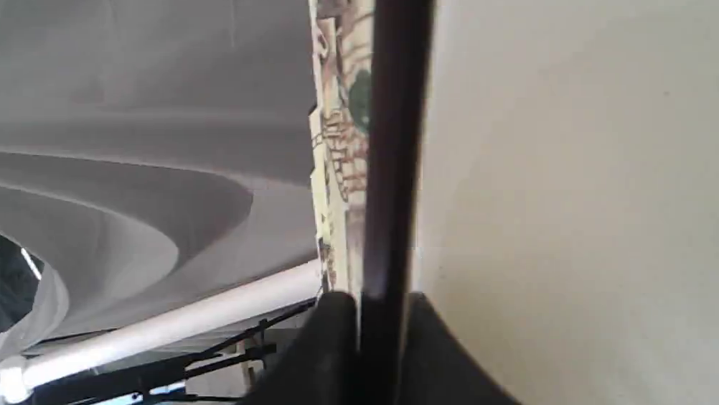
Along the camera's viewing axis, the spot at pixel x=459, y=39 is 38.4 centimeters out.
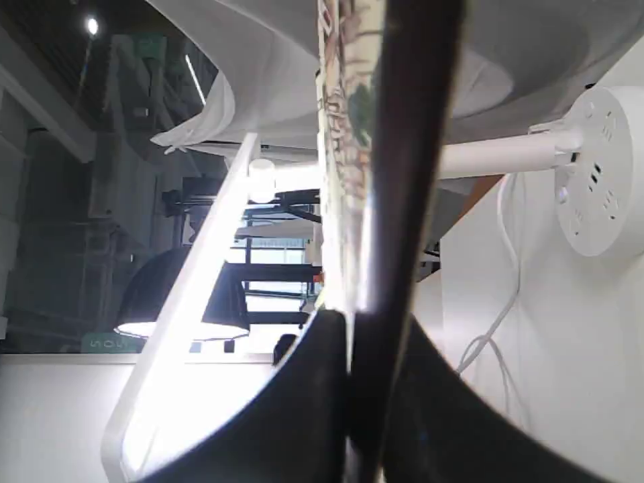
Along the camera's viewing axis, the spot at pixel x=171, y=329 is 35.0 centimeters out.
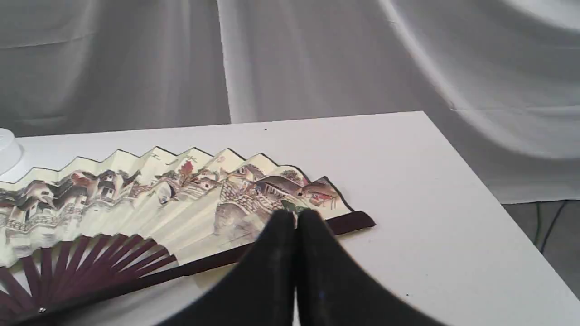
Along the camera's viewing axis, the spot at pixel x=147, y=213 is 46.4 centimeters out.
